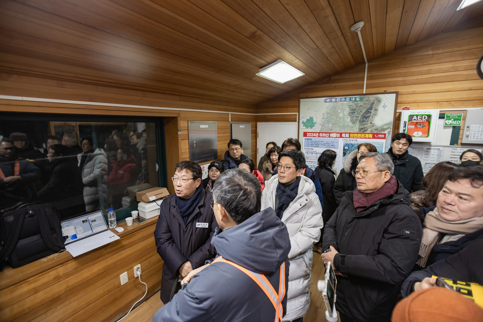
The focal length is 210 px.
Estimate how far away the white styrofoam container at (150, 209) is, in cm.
249.4
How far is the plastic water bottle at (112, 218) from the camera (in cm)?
227.0
